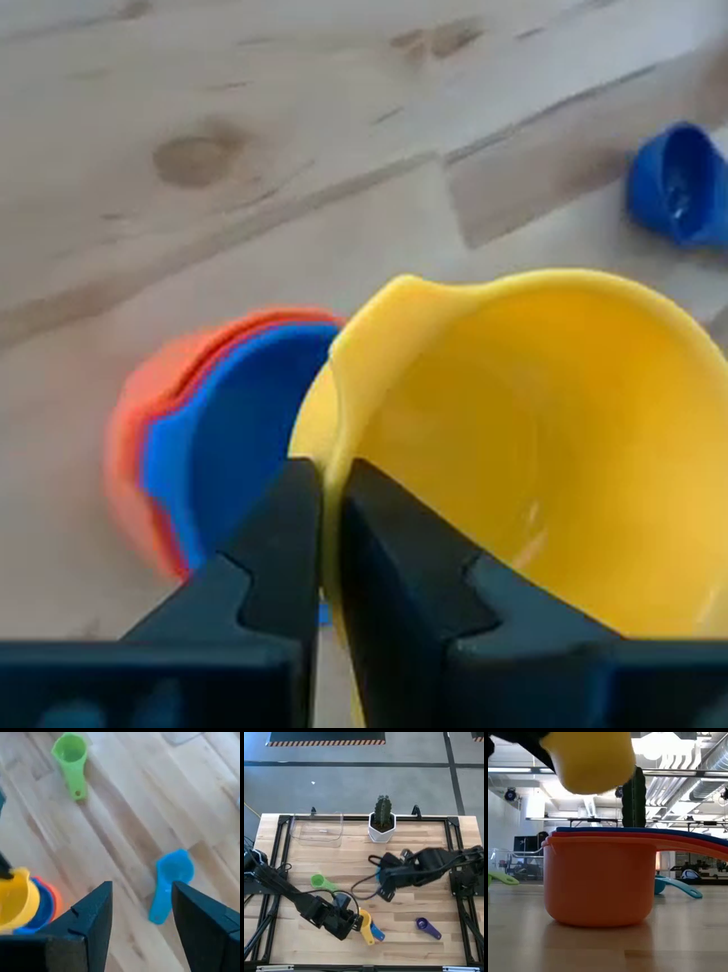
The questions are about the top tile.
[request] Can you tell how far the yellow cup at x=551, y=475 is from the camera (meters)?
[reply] The camera is 0.139 meters from the yellow cup at x=551, y=475.
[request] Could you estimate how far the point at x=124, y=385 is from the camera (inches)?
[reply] It's about 8.4 inches away.
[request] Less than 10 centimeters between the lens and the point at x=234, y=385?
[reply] nope
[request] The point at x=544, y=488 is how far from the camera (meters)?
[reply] The camera is 0.139 meters from the point at x=544, y=488.
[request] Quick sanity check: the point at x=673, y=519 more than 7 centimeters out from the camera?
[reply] yep
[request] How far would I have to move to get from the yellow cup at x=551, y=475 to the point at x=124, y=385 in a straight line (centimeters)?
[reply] roughly 13.1 centimeters
